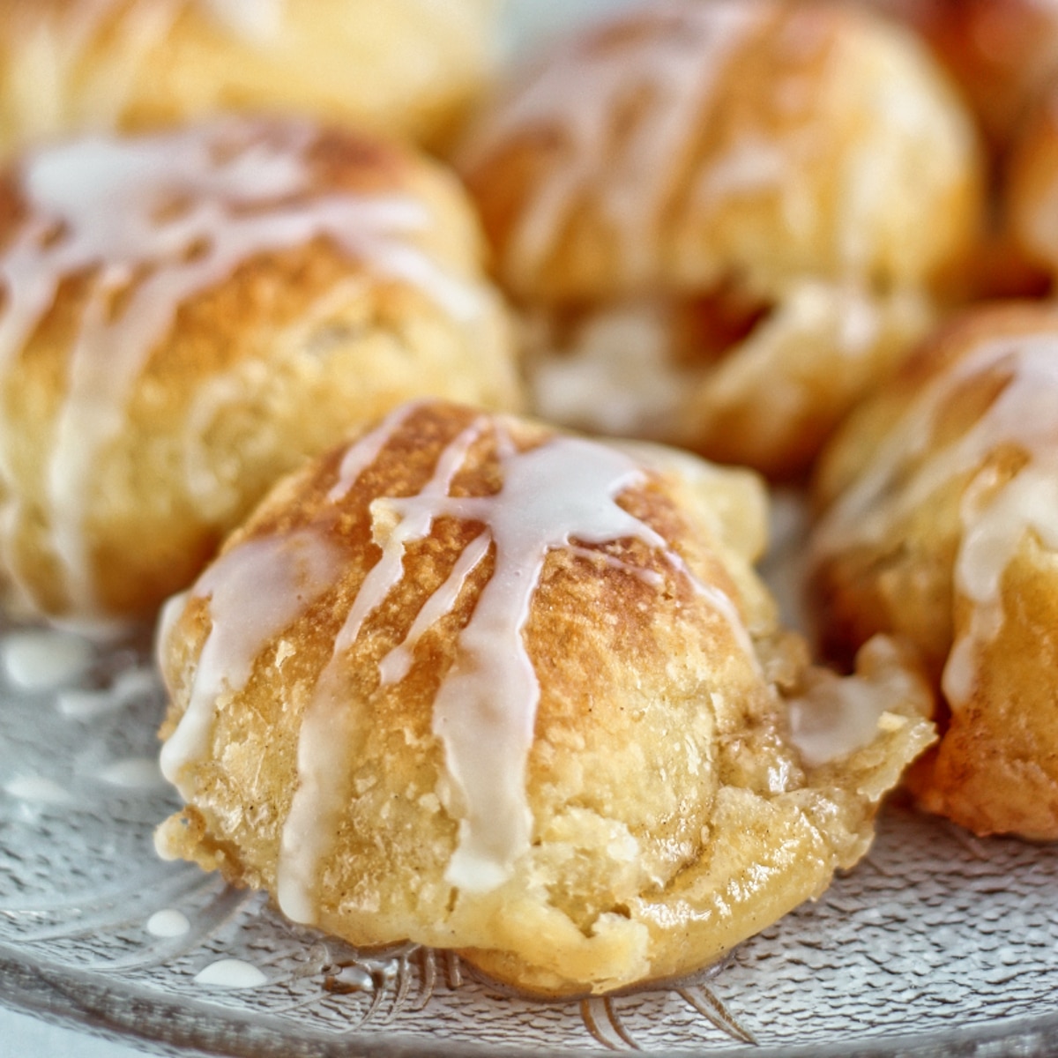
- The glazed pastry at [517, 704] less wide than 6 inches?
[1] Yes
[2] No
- 1
